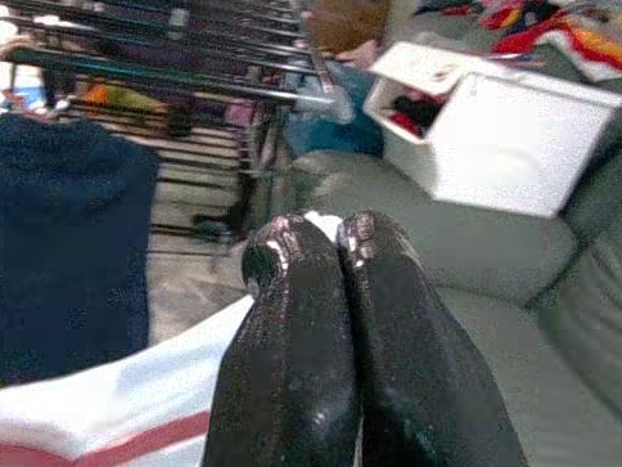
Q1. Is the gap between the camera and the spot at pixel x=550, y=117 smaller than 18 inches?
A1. no

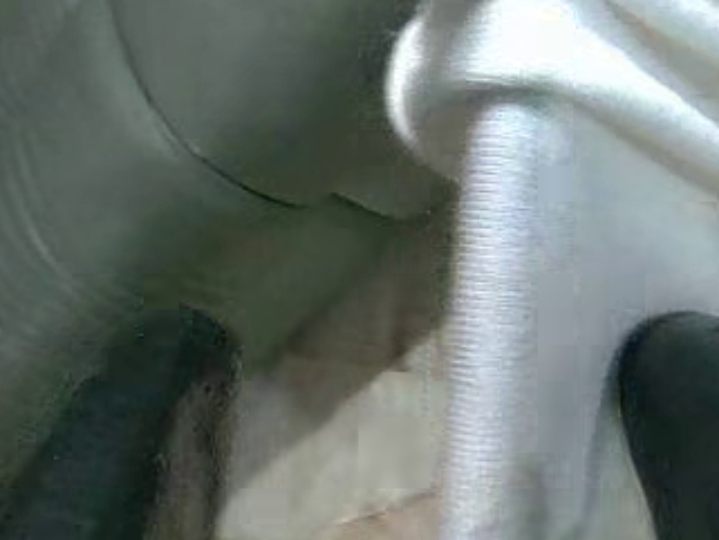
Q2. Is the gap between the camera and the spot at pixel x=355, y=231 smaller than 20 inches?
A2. no

